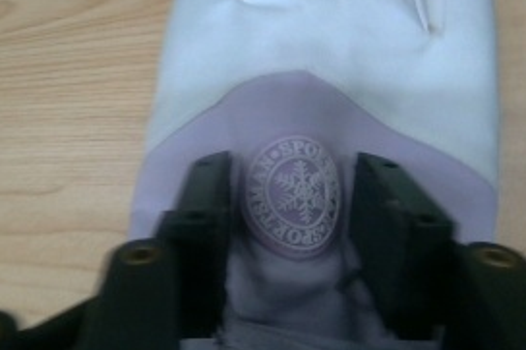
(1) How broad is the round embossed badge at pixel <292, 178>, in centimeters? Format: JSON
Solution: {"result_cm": 2.1}
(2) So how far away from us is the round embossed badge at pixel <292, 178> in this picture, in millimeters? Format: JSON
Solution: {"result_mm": 96}
